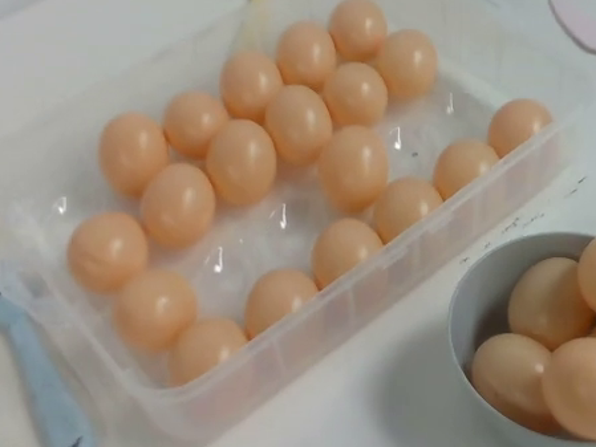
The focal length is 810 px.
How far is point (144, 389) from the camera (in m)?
0.377
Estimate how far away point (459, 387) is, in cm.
42.9
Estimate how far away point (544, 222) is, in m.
0.492
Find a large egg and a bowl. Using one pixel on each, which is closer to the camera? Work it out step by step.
Large egg: pixel (133, 153), depth ≈ 49.2 cm
Bowl: pixel (481, 297), depth ≈ 42.5 cm
Compare the depths: 42.5 < 49.2
Closer: bowl
